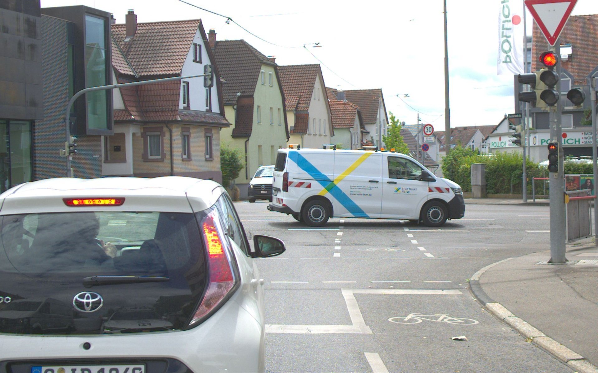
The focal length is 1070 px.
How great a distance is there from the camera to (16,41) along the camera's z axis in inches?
1759

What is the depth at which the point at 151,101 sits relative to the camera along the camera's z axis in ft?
205

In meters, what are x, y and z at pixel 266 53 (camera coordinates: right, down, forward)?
(-2.25, -9.49, 78.80)

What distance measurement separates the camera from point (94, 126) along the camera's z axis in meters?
51.7

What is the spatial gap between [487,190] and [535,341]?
39.3m

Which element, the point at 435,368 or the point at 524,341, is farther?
the point at 524,341

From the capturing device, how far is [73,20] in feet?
166

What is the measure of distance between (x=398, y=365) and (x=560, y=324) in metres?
2.57

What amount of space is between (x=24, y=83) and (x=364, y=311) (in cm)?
3650

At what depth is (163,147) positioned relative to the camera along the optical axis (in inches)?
2469

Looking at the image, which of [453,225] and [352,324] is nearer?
[352,324]

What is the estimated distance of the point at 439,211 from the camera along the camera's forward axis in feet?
89.5

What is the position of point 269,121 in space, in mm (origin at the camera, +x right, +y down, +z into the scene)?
(-1970, -4427, 77568)

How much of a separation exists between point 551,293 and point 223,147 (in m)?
56.5

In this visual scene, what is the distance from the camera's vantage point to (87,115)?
170ft

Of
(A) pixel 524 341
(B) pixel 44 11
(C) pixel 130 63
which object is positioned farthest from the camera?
(C) pixel 130 63

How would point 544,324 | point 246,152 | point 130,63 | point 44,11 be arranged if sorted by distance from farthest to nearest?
point 246,152
point 130,63
point 44,11
point 544,324

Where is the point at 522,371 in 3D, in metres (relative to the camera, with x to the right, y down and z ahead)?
(1.77, 1.47, 8.34)

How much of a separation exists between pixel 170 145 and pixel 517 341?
53.7 m

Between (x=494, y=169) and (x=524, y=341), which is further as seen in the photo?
(x=494, y=169)

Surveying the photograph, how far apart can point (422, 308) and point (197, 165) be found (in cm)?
5289

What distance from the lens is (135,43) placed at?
6546cm

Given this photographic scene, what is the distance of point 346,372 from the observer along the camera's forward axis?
26.4ft
